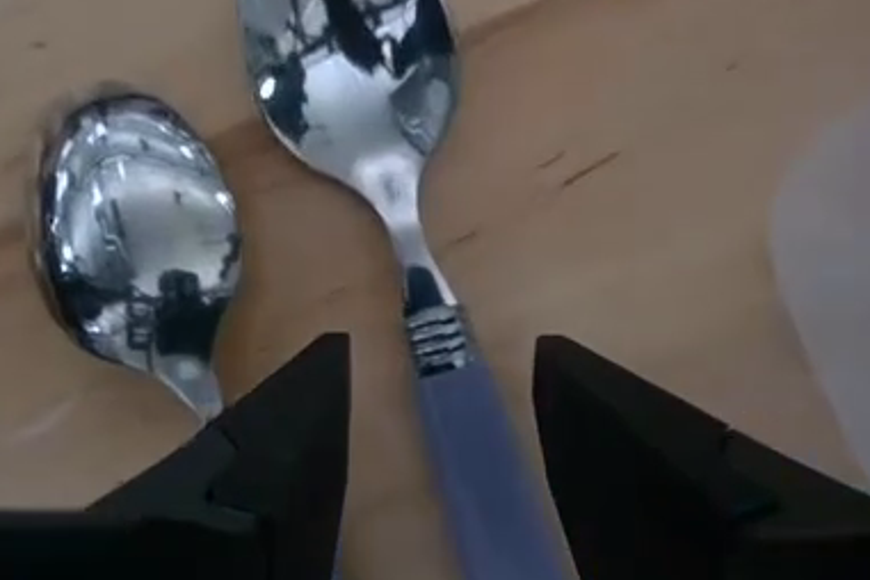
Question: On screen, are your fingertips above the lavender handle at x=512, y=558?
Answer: yes

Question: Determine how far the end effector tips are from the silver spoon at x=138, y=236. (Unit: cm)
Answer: 5.3

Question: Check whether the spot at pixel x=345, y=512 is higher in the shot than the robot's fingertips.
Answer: no

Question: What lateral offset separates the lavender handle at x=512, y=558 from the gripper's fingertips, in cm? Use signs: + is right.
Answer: 1.1

